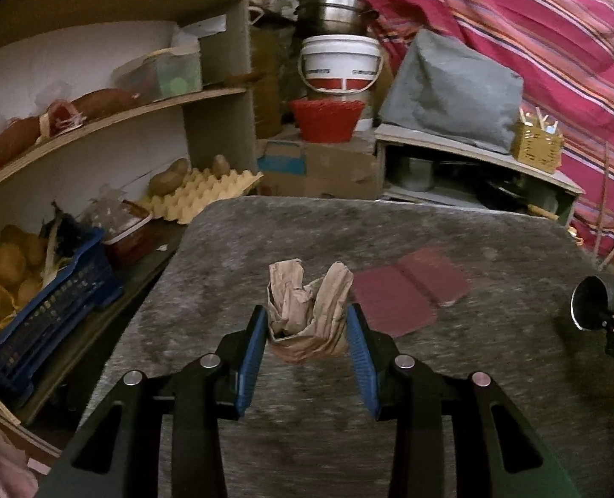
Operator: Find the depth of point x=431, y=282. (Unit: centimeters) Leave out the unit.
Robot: 26.8
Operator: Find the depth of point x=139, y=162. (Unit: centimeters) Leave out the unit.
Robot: 61.4
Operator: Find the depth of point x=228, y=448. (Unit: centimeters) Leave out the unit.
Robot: 14.4
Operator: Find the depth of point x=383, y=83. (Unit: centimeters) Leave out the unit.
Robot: 83.8
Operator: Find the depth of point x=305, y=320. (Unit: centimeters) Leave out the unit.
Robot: 11.1
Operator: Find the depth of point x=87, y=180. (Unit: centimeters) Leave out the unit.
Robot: 46.5
